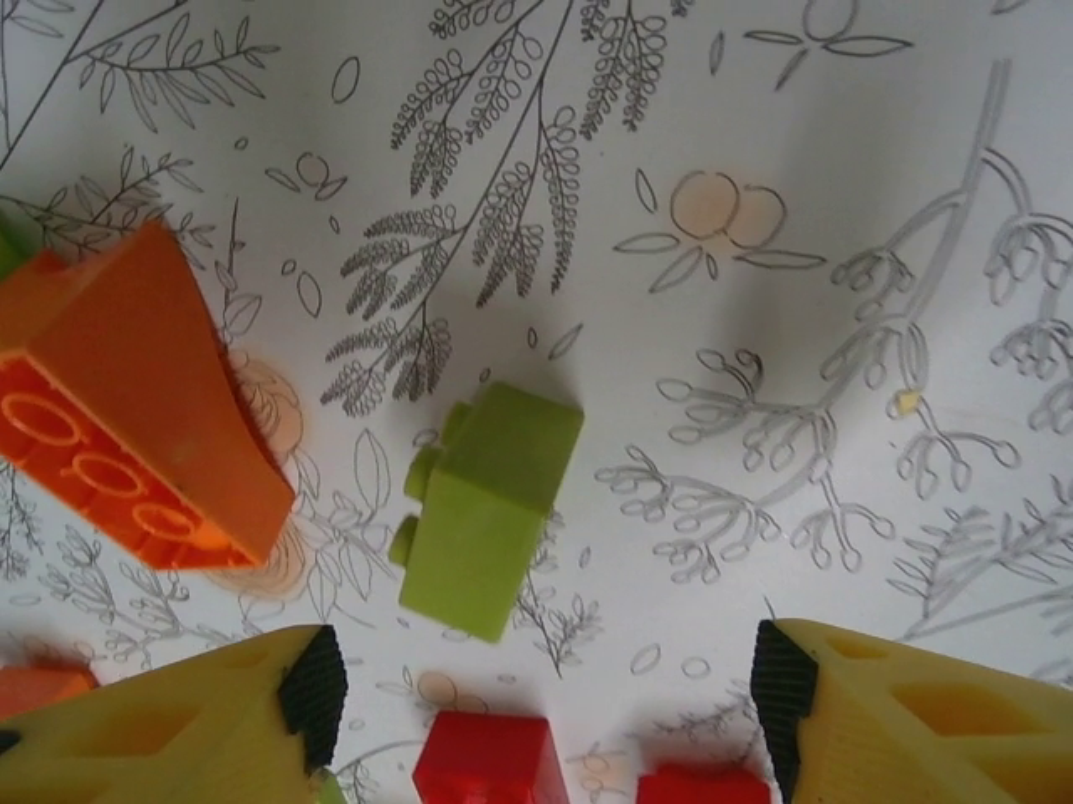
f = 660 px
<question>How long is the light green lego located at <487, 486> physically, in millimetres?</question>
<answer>around 43 millimetres</answer>
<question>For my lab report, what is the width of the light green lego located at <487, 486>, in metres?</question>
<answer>roughly 0.024 metres</answer>
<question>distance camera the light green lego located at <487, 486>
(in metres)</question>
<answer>Around 0.100 metres.</answer>
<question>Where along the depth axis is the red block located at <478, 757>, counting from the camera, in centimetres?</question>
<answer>16.2 centimetres from the camera.</answer>
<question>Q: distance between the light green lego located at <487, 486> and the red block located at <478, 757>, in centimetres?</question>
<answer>They're about 9.8 centimetres apart.</answer>
